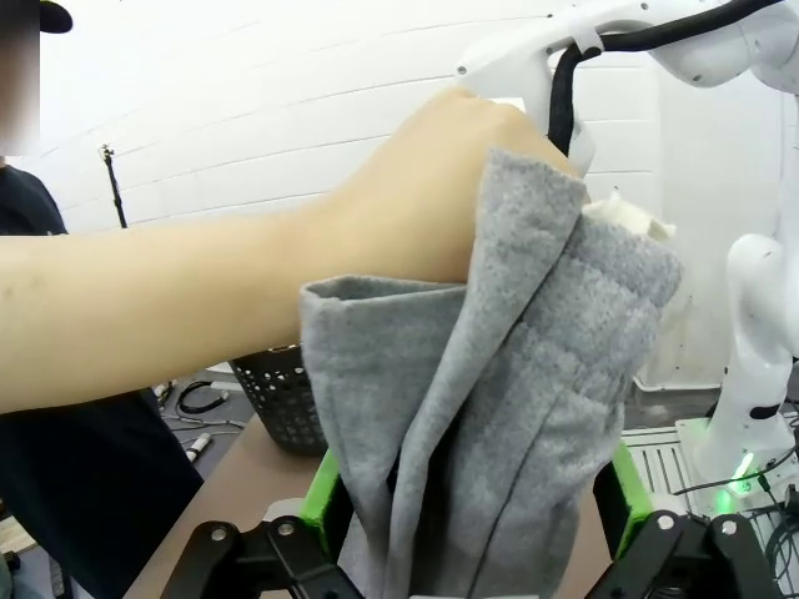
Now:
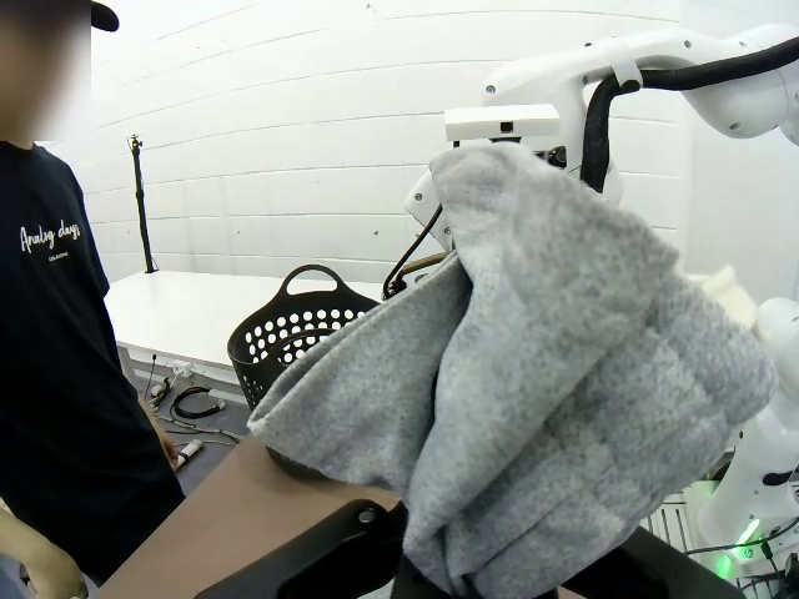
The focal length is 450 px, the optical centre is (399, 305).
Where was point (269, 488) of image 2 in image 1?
[276, 469]
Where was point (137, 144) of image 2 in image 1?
[109, 153]
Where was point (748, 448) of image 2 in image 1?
[733, 384]
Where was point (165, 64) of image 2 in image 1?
[126, 69]
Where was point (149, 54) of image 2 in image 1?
[108, 62]
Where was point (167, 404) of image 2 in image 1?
[172, 403]
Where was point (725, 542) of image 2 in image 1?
[722, 477]
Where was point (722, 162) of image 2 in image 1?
[689, 103]
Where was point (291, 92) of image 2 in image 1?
[253, 81]
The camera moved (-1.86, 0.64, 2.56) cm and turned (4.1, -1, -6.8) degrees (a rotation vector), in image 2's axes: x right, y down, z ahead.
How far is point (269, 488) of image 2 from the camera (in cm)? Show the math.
Same point in image 1: (276, 469)
Lens distortion: too large to triangulate
Estimated depth: about 57.2 cm
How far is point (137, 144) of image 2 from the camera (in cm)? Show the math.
Same point in image 1: (109, 153)
Lens distortion: too large to triangulate
Estimated depth: about 149.4 cm
